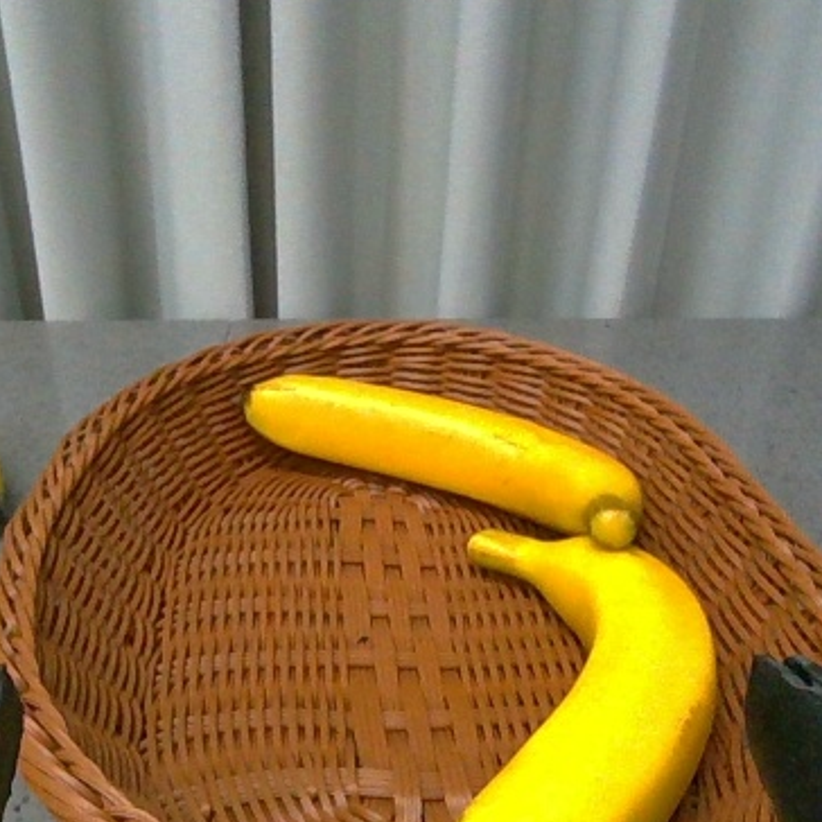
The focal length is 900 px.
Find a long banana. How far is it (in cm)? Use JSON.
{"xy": [500, 459], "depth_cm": 37.4}
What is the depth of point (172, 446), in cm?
39.7
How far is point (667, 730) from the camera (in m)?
0.242
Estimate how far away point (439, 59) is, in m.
0.585
